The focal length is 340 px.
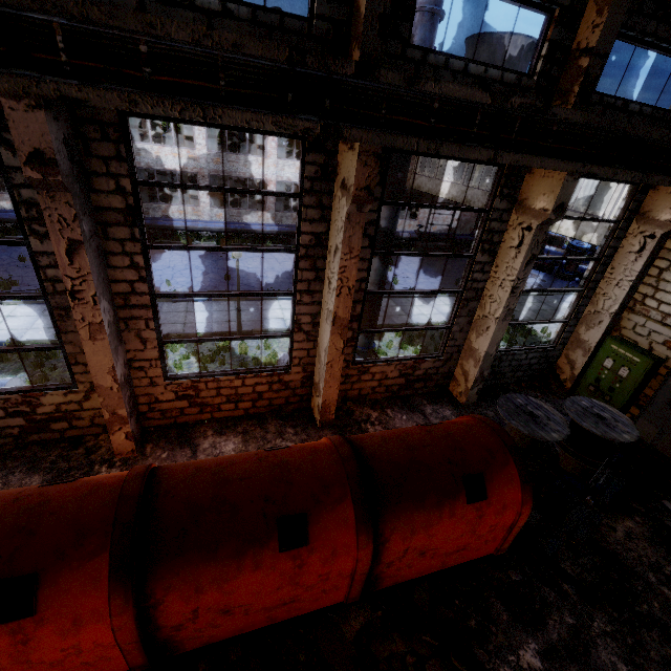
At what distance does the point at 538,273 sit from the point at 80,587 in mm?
30143

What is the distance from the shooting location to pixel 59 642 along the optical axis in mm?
3703

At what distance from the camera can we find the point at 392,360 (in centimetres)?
934

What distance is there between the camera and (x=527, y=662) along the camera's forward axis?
16.7 feet

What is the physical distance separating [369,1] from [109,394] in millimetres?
7818

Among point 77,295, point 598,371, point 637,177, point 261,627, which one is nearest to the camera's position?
point 261,627

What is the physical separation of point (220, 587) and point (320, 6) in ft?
27.2

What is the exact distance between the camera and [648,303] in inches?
372

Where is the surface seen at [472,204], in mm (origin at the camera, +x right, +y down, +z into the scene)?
(8354, -7970, 20484)

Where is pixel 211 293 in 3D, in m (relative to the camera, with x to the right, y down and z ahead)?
(-2.54, -0.87, 6.87)

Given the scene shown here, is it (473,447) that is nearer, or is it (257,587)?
(257,587)

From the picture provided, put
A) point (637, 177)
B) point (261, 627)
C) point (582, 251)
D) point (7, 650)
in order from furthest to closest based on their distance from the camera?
1. point (582, 251)
2. point (637, 177)
3. point (261, 627)
4. point (7, 650)

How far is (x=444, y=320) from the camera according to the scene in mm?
16109

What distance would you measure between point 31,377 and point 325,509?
9354 mm

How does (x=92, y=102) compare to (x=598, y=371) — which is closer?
(x=92, y=102)

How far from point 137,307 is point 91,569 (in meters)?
4.35

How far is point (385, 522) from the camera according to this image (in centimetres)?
491

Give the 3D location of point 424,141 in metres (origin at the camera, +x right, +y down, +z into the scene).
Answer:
(1.48, -3.24, 5.60)

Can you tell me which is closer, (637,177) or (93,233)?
(93,233)

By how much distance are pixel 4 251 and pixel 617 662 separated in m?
26.5

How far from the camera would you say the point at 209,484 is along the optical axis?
4621mm

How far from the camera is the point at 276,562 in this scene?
4.41 m

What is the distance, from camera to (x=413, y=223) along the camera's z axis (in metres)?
28.9
